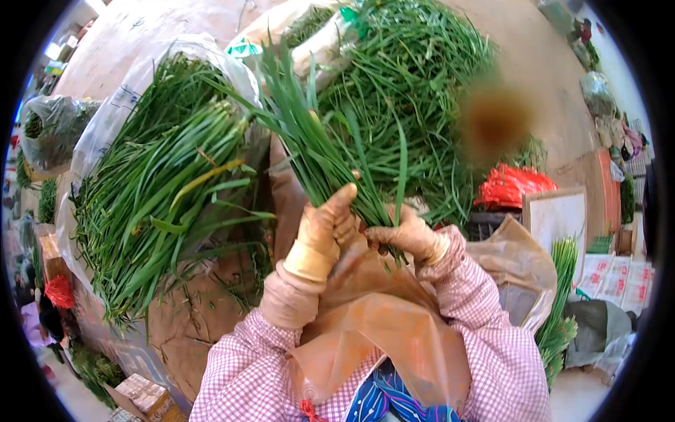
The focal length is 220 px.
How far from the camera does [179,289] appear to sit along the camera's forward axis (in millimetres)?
633

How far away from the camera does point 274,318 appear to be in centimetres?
27.8

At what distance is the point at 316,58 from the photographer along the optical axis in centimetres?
53.5

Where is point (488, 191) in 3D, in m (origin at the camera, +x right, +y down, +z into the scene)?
(0.478, -0.066, 0.527)

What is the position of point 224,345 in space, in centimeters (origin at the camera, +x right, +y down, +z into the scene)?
(-16.4, 20.1, 25.3)

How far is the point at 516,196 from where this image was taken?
0.42m

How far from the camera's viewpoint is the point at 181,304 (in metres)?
0.62

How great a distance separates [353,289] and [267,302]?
0.521 ft

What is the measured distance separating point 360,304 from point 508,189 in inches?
20.95

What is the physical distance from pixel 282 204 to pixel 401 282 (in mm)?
269

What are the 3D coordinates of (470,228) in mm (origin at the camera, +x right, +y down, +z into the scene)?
(474, 53, 627)

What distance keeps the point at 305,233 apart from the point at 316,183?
0.07m

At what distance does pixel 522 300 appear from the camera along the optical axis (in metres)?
0.27

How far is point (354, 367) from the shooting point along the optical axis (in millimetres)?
189

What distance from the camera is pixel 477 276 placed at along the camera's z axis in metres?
0.27

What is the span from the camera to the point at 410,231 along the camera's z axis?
299 millimetres

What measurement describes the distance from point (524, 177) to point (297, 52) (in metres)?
0.82
